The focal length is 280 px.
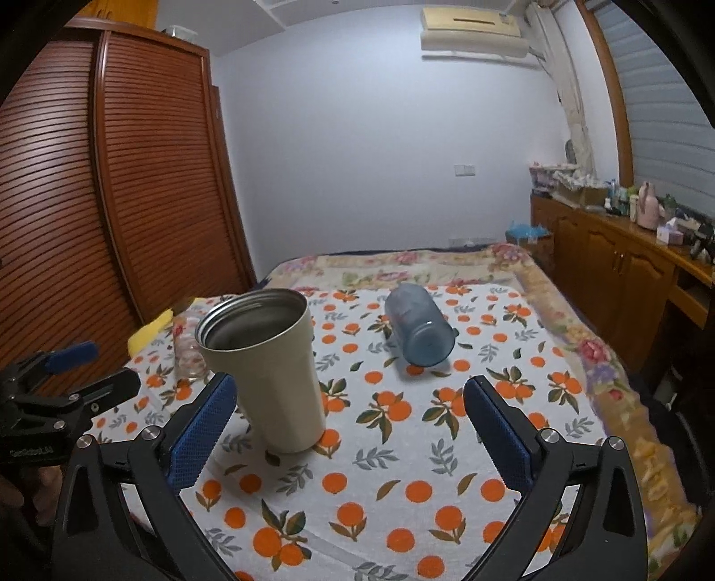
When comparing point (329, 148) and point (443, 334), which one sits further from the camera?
point (329, 148)

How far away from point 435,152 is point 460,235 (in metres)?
0.708

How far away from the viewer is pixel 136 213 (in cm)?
72.3

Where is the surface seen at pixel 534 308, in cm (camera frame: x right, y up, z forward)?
(65.1, -4.2, 81.9)

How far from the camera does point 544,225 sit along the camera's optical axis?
5.468 feet

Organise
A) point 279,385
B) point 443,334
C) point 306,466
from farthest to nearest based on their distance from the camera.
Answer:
1. point 443,334
2. point 306,466
3. point 279,385

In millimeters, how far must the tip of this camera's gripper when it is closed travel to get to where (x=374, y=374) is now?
190

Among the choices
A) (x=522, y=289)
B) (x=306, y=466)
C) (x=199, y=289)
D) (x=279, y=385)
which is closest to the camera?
(x=279, y=385)

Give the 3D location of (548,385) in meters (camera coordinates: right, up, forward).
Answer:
(0.217, -0.098, 0.234)

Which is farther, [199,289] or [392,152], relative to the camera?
[392,152]

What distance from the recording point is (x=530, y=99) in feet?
4.744

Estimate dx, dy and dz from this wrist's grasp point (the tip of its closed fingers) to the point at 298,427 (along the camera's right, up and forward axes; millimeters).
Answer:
(-44, -71, 76)

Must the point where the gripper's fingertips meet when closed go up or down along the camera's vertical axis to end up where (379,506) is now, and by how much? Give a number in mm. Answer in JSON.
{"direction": "down", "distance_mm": 125}

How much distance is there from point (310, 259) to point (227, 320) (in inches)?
52.07

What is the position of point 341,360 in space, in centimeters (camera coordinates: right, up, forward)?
(-1.2, -8.1, 33.9)

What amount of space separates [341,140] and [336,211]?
59.6cm

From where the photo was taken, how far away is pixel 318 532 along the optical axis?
0.149 m

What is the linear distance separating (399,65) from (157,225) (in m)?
2.022

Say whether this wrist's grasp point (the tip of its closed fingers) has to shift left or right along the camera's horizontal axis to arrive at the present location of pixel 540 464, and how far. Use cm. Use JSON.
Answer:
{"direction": "right", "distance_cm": 5.1}

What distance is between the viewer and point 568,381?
227mm

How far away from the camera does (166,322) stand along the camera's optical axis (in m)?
0.653

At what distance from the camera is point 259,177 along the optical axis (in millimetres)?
2142

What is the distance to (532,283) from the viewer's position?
3.089 feet

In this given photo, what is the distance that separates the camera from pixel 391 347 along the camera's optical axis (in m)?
0.350

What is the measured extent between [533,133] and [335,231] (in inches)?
76.12

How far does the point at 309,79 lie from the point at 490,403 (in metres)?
2.435

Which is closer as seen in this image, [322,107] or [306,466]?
[306,466]
